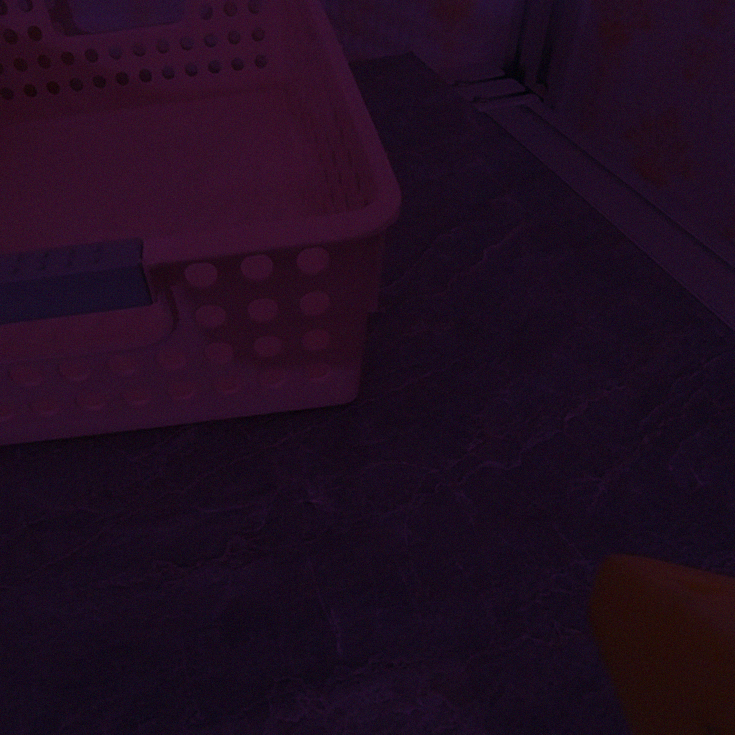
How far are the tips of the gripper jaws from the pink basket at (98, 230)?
23.9 cm
